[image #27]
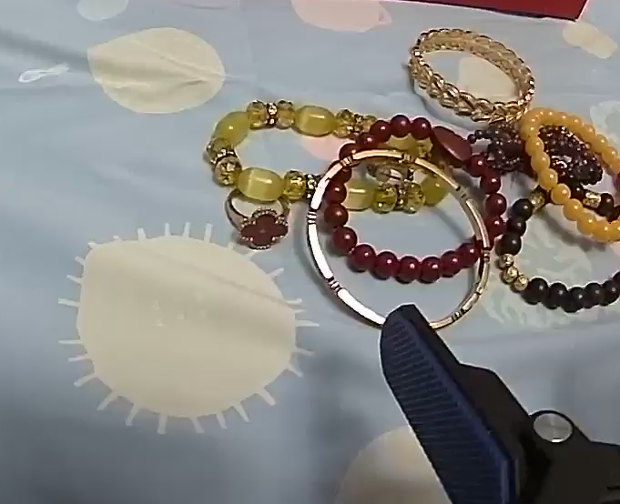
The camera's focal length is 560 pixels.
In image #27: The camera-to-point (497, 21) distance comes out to 25.6 centimetres.
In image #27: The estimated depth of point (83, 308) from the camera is 14.8 centimetres.
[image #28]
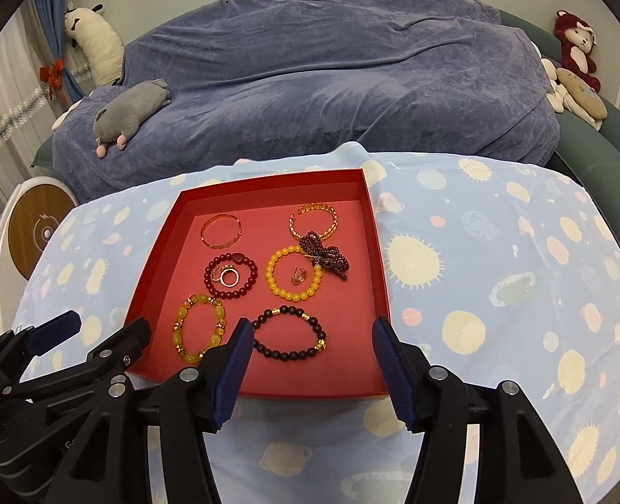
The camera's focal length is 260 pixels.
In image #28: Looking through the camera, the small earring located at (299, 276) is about 26.6 centimetres away.
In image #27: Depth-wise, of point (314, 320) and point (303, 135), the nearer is point (314, 320).
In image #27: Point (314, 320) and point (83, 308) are 6.5 centimetres apart.
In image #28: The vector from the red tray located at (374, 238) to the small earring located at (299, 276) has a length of 8.7 centimetres.
